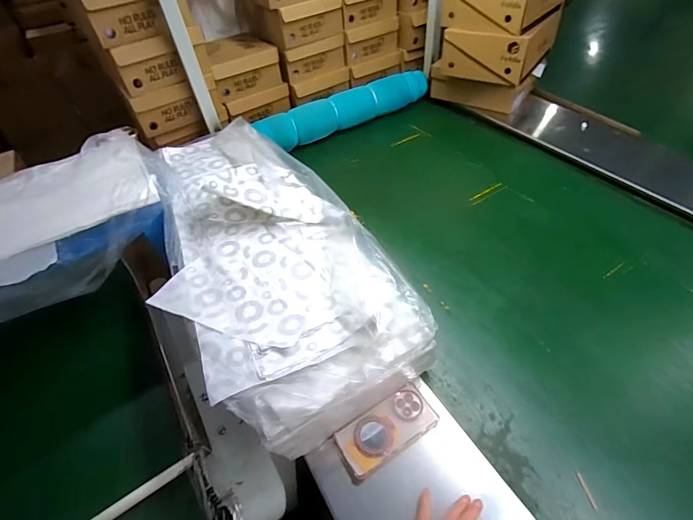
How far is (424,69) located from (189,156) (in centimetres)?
101.9

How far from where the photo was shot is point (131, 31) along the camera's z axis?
3.055ft

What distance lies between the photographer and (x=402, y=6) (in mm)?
1372

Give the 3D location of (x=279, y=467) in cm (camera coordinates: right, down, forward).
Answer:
(-11.6, 35.7, 62.2)

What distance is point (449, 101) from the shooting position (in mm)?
1401

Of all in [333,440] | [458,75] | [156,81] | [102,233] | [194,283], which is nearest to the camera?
[333,440]

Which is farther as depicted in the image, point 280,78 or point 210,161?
point 280,78

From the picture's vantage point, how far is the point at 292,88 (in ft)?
4.299

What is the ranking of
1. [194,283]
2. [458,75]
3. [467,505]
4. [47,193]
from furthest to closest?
[458,75], [47,193], [194,283], [467,505]

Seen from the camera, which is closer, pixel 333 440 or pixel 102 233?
pixel 333 440

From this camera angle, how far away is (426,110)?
1.401 metres

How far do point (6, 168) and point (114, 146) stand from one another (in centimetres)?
50.9

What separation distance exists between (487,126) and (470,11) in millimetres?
351

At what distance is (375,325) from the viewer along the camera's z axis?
1.832ft

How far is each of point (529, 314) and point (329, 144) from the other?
90.7cm

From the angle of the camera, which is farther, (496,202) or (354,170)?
(354,170)

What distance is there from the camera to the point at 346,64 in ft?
4.488

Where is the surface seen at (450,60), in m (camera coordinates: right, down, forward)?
(0.354, -0.677, 1.232)

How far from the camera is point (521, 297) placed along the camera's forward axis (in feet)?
2.658

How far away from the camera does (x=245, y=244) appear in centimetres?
75.4

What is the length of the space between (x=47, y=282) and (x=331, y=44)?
1.144 m

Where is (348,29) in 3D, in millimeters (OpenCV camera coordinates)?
(7, -832, 1308)

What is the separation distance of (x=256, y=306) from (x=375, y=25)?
1233mm
